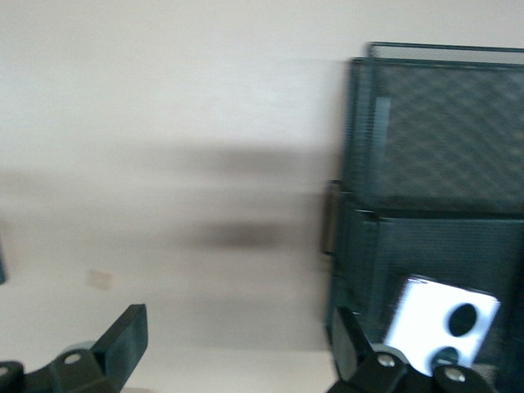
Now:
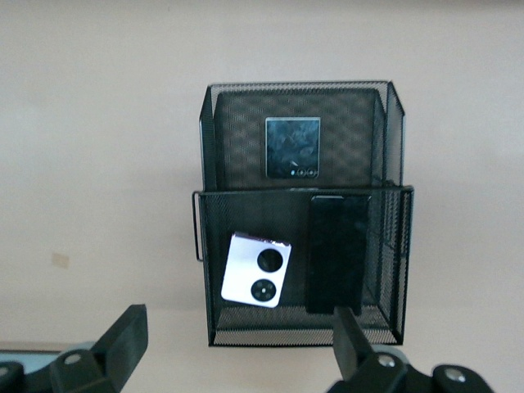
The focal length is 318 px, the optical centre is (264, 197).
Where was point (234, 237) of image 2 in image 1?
[415, 283]
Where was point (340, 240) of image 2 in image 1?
out of view
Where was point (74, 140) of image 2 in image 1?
[132, 112]
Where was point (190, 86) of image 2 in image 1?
[310, 45]
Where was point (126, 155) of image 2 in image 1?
[206, 138]
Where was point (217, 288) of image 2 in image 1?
hidden
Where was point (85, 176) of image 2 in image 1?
[143, 165]
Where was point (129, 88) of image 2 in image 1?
[220, 40]
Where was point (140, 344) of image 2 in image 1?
on the gripper
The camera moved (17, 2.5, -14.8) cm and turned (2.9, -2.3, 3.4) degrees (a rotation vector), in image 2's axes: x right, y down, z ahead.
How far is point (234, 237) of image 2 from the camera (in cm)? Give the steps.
In image 1: (415, 283)
Lens distortion: small
With the camera's turn undone = (415, 283) rotated by (-2.9, 2.3, -3.4) degrees = (439, 293)
Parallax in x = 439 − 234 = 205 px
Pixels from centre = 439 − 264 = 175 px
Depth = (focal length × move right − pixels from centre × move ahead) / parallax = (318 × 17 − 175 × (-14.8)) / 205 = (5406 − (-2590)) / 205 = 7996 / 205 = 39.0 cm
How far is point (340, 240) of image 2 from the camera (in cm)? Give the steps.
In image 1: out of view, so can't triangulate
Depth ≈ 38.9 cm
